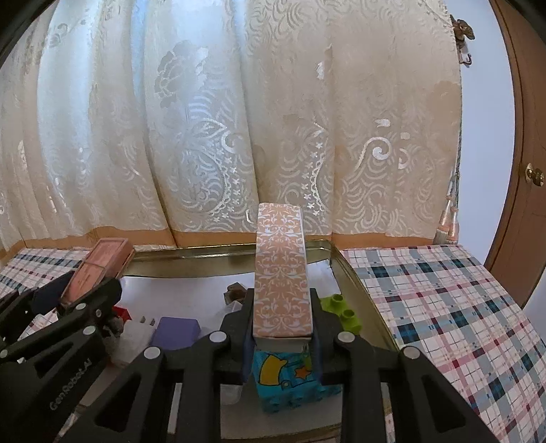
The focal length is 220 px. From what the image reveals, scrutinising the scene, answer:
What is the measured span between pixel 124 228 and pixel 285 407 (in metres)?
0.364

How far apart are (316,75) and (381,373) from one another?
27.5 centimetres

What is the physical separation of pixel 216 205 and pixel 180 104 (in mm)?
146

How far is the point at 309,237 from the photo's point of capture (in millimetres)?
314

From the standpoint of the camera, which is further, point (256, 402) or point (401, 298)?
point (401, 298)

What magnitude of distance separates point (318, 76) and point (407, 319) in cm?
29.4

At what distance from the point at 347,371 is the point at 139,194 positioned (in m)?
0.333

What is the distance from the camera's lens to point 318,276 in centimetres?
24.7

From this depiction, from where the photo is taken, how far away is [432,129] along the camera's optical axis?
0.737 ft

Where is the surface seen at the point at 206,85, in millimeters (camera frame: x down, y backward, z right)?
(-161, -214, -79)

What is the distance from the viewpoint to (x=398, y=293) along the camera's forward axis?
229mm

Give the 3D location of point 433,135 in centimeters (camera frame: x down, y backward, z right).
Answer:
(-12.7, -22.9, 22.2)

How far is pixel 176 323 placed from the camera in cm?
16.9

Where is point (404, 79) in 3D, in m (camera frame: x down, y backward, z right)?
(-0.183, -0.196, 0.161)

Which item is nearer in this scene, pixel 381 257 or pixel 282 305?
pixel 282 305

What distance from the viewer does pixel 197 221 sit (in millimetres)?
308

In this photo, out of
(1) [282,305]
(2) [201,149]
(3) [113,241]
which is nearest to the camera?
(1) [282,305]

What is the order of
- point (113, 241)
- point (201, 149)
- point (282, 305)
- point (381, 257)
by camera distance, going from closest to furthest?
point (282, 305), point (113, 241), point (201, 149), point (381, 257)

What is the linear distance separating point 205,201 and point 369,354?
0.892 ft

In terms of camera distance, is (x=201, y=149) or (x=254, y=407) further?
(x=201, y=149)

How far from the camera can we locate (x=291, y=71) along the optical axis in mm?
219

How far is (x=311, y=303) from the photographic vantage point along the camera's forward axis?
0.320 ft

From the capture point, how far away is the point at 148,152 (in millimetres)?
267
